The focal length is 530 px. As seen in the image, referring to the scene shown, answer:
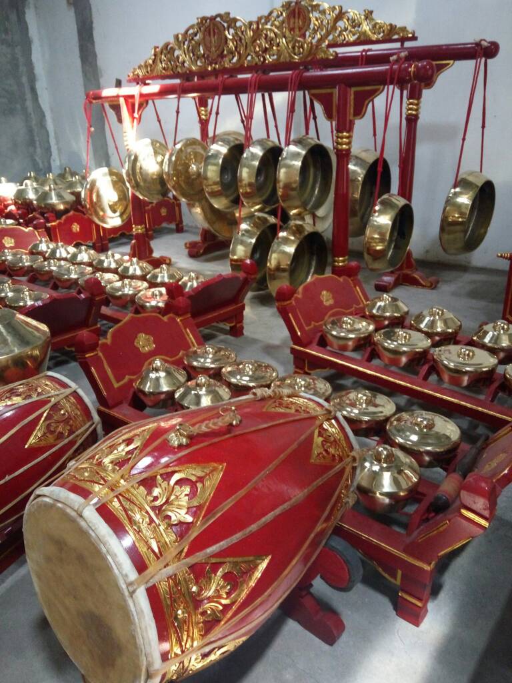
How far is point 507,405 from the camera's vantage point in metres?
1.71

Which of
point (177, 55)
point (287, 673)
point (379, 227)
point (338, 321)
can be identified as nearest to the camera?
point (287, 673)

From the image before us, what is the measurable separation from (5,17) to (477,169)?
485cm

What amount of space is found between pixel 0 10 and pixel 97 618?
6208 mm

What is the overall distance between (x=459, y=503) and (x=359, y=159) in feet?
7.56

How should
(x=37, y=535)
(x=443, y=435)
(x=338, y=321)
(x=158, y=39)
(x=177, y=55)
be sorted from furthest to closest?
(x=158, y=39) → (x=177, y=55) → (x=338, y=321) → (x=443, y=435) → (x=37, y=535)

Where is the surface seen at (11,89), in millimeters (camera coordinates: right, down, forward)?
(-2500, -2575, 5410)

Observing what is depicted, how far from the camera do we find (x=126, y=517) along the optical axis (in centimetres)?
71

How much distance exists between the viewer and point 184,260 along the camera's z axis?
144 inches

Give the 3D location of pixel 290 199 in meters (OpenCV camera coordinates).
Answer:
(0.15, -0.61, 2.25)

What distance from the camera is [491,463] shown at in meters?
0.85

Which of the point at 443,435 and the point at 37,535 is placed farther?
the point at 443,435

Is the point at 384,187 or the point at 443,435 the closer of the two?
the point at 443,435

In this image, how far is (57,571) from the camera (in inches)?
29.7

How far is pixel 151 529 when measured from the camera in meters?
0.71

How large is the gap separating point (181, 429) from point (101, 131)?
5287mm

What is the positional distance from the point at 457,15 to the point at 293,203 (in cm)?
177

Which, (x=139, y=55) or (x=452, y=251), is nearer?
(x=452, y=251)

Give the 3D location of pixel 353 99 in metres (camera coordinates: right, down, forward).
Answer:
(0.41, -1.03, 2.24)

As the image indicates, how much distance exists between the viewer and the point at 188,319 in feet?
5.83

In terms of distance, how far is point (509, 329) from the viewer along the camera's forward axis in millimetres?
1642

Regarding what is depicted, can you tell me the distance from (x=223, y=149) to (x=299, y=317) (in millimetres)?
1165

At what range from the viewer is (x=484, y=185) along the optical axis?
2.73 meters
